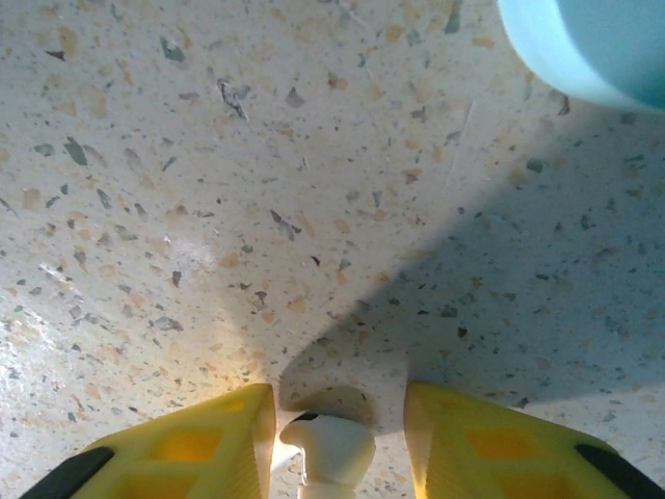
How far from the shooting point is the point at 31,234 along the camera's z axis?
0.081 meters

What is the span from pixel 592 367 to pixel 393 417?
1.74 inches

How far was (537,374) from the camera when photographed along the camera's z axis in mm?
87

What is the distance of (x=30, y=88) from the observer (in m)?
0.070

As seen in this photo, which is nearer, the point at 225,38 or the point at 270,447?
the point at 225,38

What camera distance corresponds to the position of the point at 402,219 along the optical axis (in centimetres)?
7.5

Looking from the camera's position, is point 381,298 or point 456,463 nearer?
point 456,463

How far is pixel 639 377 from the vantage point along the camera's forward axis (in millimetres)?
85

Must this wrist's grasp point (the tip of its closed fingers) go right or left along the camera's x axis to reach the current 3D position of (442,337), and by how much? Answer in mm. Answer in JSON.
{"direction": "right", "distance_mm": 21}

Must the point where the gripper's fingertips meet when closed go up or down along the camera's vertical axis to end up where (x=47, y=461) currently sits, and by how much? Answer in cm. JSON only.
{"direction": "down", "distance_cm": 2.1}

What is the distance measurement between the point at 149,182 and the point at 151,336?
0.115ft

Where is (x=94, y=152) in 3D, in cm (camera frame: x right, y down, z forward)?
(-4.4, -1.9, 7.4)

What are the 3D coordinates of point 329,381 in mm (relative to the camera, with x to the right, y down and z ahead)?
(-1, 28, 91)

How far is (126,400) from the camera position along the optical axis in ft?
0.321

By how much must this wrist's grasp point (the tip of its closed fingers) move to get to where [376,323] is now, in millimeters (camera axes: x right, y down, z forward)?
(7, -20, -9)

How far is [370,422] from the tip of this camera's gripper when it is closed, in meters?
0.009

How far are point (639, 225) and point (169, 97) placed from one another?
0.281 ft

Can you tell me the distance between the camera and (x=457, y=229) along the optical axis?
75mm

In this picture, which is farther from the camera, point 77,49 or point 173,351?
point 173,351

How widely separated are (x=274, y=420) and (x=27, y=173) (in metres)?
0.071

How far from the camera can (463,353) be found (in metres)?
0.086

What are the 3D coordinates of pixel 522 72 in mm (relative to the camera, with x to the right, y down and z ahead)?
(30, -29, 64)

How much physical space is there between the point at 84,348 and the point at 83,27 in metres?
0.066

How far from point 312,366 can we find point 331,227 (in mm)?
33

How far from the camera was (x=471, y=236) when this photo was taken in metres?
0.075
